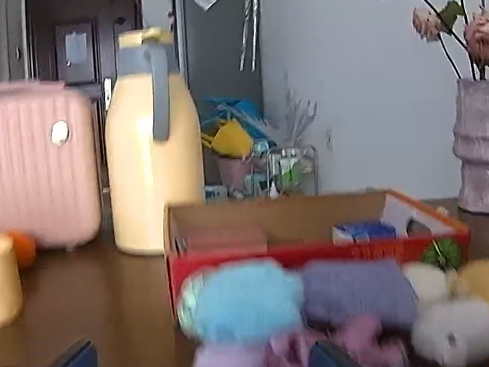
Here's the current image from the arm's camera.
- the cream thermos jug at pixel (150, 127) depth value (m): 0.65
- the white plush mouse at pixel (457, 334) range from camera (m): 0.35
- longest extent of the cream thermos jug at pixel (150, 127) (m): 0.31
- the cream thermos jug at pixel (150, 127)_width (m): 0.13
